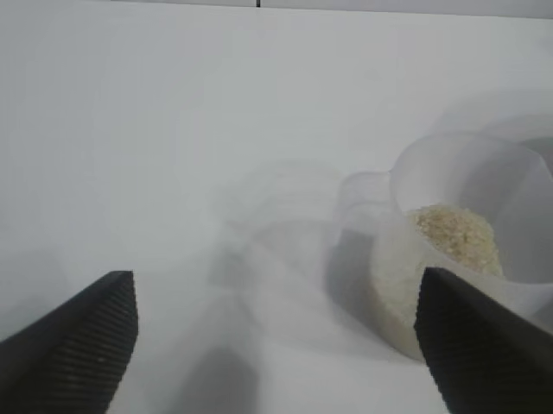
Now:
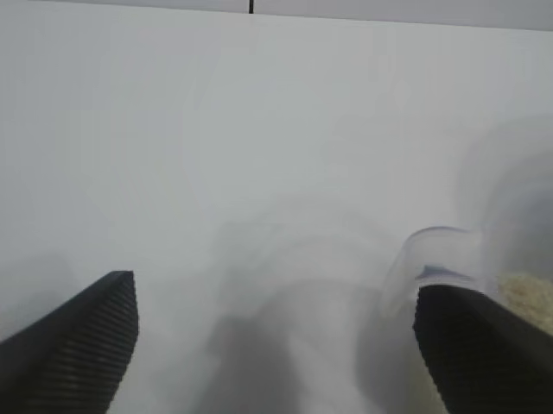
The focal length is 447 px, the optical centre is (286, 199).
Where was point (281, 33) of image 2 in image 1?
[281, 25]
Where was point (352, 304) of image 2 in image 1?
[326, 236]
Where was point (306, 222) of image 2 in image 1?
[293, 177]
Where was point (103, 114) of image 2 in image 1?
[132, 92]
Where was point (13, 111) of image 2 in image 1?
[60, 90]
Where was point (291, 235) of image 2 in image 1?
[281, 186]
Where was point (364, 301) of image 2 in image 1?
[335, 234]
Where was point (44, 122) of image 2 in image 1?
[85, 98]
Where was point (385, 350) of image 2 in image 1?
[348, 268]
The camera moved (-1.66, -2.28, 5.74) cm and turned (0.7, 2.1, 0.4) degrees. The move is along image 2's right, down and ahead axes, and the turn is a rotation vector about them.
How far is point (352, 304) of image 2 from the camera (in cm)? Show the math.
Match in image 1: (326, 236)
Lens distortion: small
Corrected for the turn = (326, 236) rotated by (-0.7, -2.1, -0.4) degrees = (310, 241)
Parallax in y = 241 - 304 = -63 px
Pixels from centre = 241 - 199 = 42 px
Depth = (focal length × move down - pixels from centre × move ahead) / parallax = (447 × (-2.28) - 42 × 5.74) / (-63) = (-1019.16 - 241.08) / (-63) = -1260.24 / (-63) = 20.0 cm
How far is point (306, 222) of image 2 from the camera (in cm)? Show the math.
Match in image 1: (293, 177)
Lens distortion: small
Corrected for the turn = (293, 177) rotated by (-0.7, -2.1, -0.4) degrees = (276, 182)
Parallax in y = 182 - 222 = -40 px
Pixels from centre = 182 - 199 = -17 px
Depth = (focal length × move down - pixels from centre × move ahead) / parallax = (447 × (-2.28) - (-17) × 5.74) / (-40) = (-1019.16 - (-97.58)) / (-40) = -921.58 / (-40) = 23.0 cm
